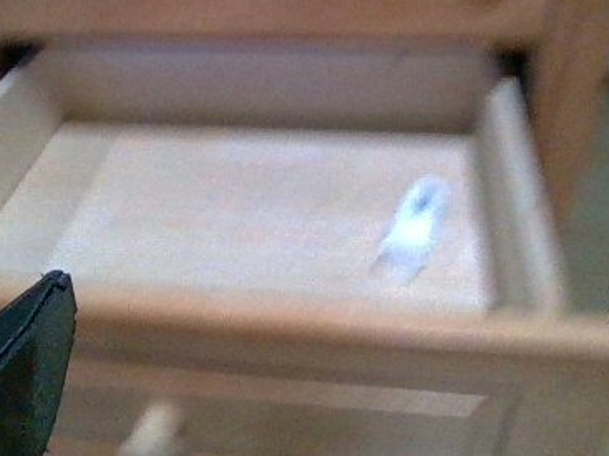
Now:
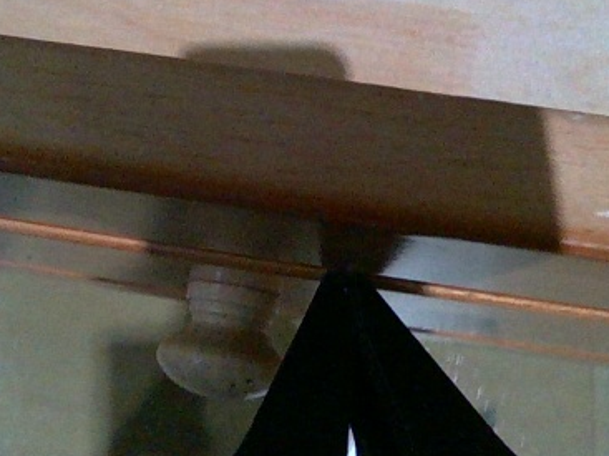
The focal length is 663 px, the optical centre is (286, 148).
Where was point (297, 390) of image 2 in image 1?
on the gripper
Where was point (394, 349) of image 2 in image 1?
on the gripper
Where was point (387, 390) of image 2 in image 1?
on the gripper
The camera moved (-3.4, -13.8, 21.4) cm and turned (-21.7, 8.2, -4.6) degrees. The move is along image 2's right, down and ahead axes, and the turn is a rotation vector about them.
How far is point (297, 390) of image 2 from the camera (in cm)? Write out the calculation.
Match in image 1: it moves with the camera, so can't triangulate
Depth by eye ≈ 7.3 cm
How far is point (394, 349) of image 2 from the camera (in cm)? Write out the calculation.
Match in image 1: it moves with the camera, so can't triangulate
Depth by eye ≈ 7.9 cm
